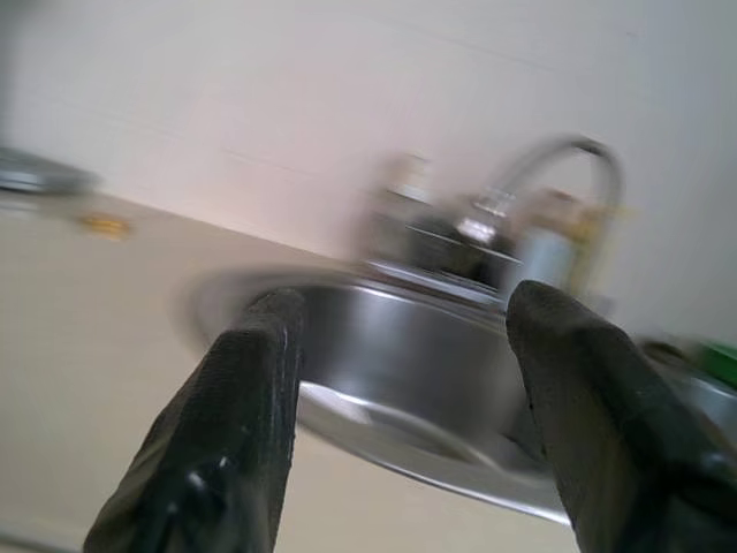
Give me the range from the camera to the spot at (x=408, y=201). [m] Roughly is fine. ~0.64 m
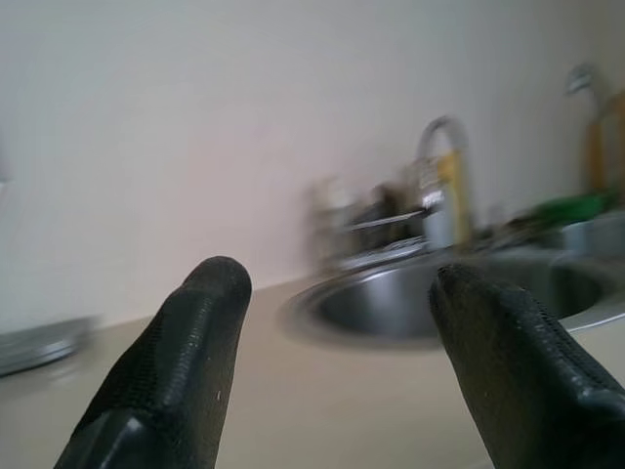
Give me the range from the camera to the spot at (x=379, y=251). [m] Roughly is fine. ~0.74 m
